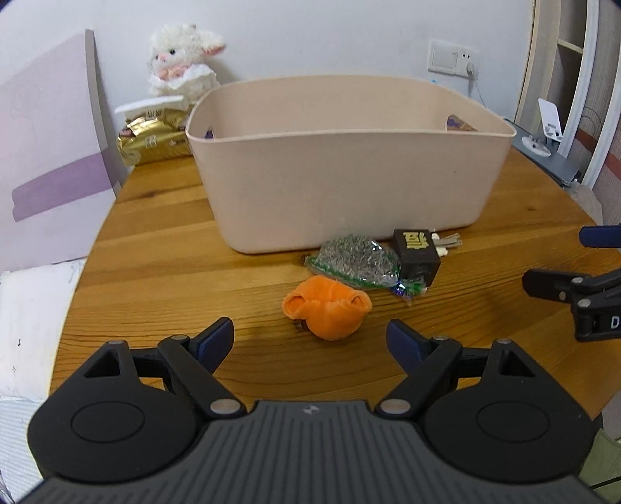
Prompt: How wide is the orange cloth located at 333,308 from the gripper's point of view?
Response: 5.2 cm.

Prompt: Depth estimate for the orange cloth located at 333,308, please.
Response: 19.2 cm.

